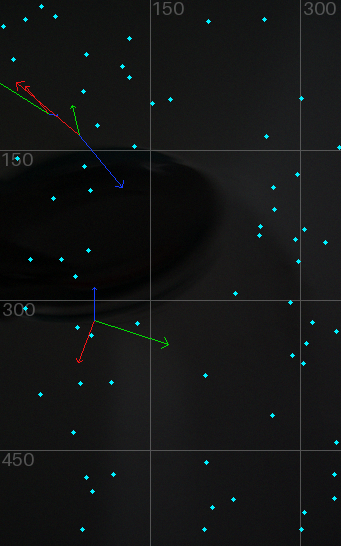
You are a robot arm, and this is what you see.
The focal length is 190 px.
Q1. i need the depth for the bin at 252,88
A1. 158 millimeters

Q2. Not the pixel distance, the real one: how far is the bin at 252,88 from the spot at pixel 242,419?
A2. 250 millimeters

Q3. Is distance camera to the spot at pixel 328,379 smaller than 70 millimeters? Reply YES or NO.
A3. NO

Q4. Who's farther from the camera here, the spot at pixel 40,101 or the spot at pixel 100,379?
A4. the spot at pixel 40,101

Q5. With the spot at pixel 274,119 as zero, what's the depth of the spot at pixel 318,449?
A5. -52 millimeters

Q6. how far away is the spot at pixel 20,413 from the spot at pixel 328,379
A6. 189 millimeters

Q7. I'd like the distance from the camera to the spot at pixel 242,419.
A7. 121 millimeters

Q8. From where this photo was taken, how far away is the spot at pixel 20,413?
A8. 129 millimeters

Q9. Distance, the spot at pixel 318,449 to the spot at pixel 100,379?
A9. 132 millimeters

